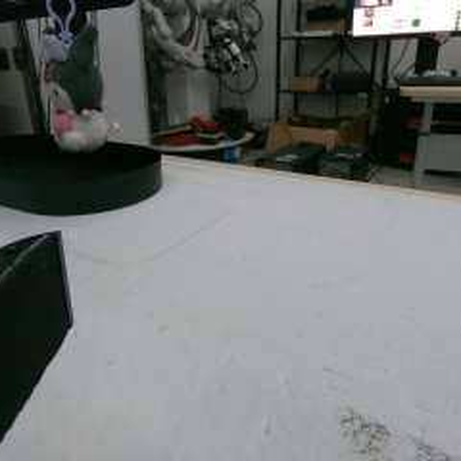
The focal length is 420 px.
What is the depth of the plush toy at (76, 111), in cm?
41.6
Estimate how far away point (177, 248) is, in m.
0.305
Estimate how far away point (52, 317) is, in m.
0.088
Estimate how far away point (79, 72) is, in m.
0.429
